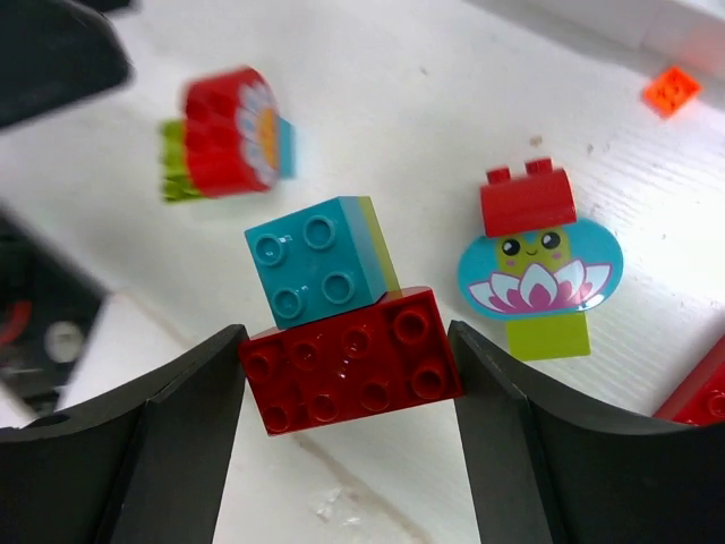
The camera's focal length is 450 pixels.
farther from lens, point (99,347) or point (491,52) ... point (99,347)
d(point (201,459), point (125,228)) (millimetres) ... 250
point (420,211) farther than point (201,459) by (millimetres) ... 132
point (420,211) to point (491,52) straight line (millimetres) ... 87
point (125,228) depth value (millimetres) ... 306
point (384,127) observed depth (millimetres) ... 243
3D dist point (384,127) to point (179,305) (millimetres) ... 171
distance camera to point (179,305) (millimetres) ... 289
